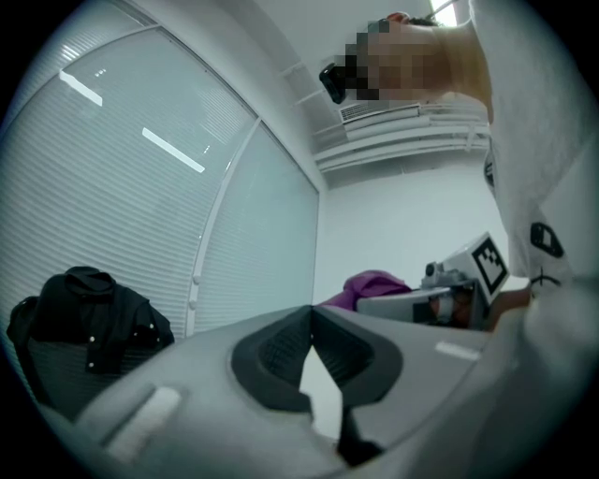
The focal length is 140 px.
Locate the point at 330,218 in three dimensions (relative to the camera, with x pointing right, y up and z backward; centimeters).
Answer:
(33.0, 25.0, -178.1)

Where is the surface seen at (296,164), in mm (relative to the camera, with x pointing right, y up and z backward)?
(-93, 768, -1367)

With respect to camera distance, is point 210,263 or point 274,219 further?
point 274,219

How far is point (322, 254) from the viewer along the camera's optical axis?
1588 mm

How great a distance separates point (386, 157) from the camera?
1.493 m

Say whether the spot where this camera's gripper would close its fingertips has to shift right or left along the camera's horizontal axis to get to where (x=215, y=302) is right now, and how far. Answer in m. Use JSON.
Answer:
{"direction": "left", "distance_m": 0.444}

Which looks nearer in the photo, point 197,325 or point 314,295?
point 197,325

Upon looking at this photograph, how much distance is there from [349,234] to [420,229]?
2.534ft

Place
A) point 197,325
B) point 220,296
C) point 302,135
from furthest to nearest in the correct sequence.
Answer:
point 302,135 > point 220,296 > point 197,325

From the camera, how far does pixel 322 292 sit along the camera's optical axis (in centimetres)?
140.5

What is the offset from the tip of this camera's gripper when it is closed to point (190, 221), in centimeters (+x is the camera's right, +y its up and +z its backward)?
(-51.5, 12.7, -41.3)

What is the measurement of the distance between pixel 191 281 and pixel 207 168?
0.547 metres

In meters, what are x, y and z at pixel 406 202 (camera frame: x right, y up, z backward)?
(1.173, 0.409, -1.403)

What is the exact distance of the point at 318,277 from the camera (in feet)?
4.814

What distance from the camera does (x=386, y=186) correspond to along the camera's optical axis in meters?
1.613

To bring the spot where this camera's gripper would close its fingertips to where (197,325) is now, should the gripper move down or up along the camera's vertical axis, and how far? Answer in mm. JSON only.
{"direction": "down", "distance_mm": 340}

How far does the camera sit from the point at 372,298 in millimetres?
124

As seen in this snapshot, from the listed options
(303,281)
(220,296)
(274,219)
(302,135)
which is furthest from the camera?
(302,135)

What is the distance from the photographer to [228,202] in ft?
2.331

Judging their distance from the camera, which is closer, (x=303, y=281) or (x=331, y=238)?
(x=303, y=281)

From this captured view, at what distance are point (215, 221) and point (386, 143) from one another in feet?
6.501

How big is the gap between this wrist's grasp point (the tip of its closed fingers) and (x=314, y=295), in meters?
1.421

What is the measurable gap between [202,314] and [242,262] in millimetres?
344

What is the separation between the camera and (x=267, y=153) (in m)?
1.001

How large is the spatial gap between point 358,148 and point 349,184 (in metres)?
0.520

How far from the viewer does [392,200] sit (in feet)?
4.905

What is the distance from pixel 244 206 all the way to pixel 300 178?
2.698 feet
